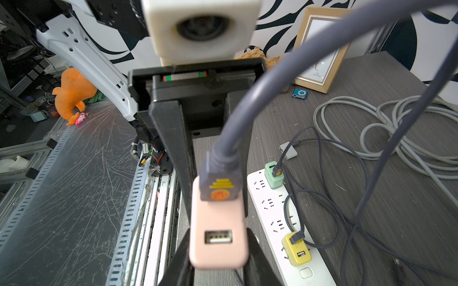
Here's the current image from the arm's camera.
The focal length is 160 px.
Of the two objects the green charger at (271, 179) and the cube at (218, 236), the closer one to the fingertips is the cube.
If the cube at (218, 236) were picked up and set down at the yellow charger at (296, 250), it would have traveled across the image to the right.
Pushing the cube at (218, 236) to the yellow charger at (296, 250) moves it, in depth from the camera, farther
